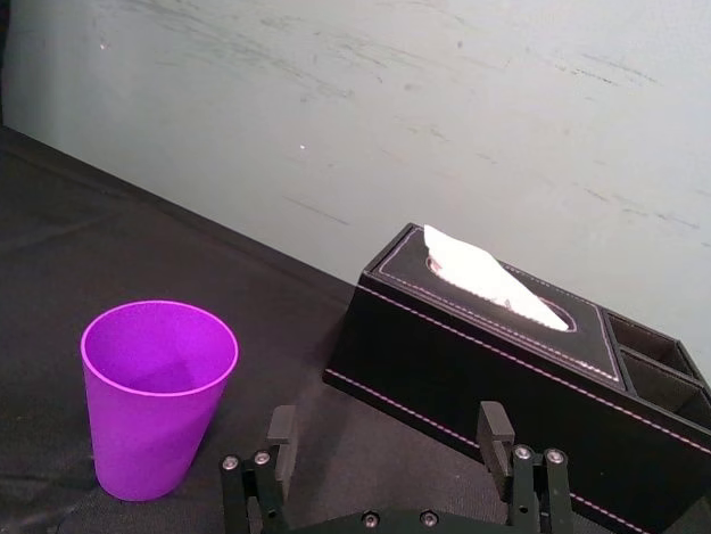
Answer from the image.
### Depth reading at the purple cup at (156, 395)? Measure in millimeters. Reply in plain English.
169 mm, roughly.

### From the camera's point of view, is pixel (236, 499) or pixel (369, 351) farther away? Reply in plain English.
Pixel (369, 351), by depth.

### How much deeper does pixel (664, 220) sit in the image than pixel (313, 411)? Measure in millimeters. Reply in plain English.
It's 273 mm deeper.

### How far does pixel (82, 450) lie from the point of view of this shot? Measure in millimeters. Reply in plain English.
Roughly 227 mm from the viewpoint.

